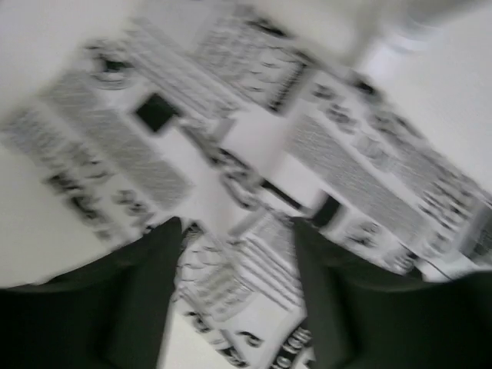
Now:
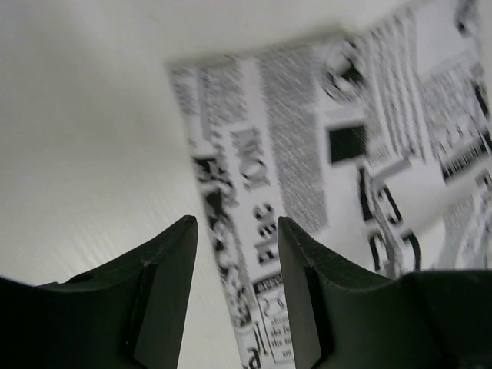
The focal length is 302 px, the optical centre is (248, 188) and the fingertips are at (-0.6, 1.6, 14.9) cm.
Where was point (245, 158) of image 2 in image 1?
[81, 165]
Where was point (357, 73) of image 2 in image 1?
[114, 63]
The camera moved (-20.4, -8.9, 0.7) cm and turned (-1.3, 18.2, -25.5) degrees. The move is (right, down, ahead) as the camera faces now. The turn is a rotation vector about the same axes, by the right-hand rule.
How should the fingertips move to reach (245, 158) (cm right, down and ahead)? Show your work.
Match in image 1: (81, 165)
Lens distortion: small
With the camera's turn undone = (81, 165) rotated by (1.3, -18.2, 25.5) degrees = (-36, 37)
Parallax in x = -36 − 245 = -281 px
Pixels from centre = -36 − 248 = -284 px
Depth = (focal length × move right − pixels from centre × move ahead) / parallax = (302 × (-20.4) − (-284) × 0.7) / (-281) = (-6160.8 − (-198.8)) / (-281) = -5962 / (-281) = 21.2 cm
Right of the camera = (x − centre x) × depth / focal length = (245 − 248) × 21.2 / 302 = -0.2 cm
Down from the camera = (y − centre y) × depth / focal length = (158 − 188) × 21.2 / 302 = -2.1 cm
Offset = (right, down, depth) − fingertips = (-0.2, -2.1, 21.2) − (-0.6, 1.6, 14.9) = (0.4, -3.7, 6.3) cm
Between the fingers? no
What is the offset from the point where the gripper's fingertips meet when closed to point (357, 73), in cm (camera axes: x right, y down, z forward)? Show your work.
Match in image 1: (114, 63)
Lens distortion: small
With the camera's turn undone = (114, 63) rotated by (1.3, -18.2, 25.5) degrees = (67, -48)
Parallax in x = 67 − 357 = -290 px
Pixels from centre = 67 − 248 = -181 px
Depth = (focal length × move right − pixels from centre × move ahead) / parallax = (302 × (-20.4) − (-181) × 0.7) / (-290) = (-6160.8 − (-126.7)) / (-290) = -6034.1 / (-290) = 20.8 cm
Right of the camera = (x − centre x) × depth / focal length = (357 − 248) × 20.8 / 302 = 7.5 cm
Down from the camera = (y − centre y) × depth / focal length = (73 − 188) × 20.8 / 302 = -7.9 cm
Offset = (right, down, depth) − fingertips = (7.5, -7.9, 20.8) − (-0.6, 1.6, 14.9) = (8.1, -9.5, 5.9) cm
Between the fingers? no
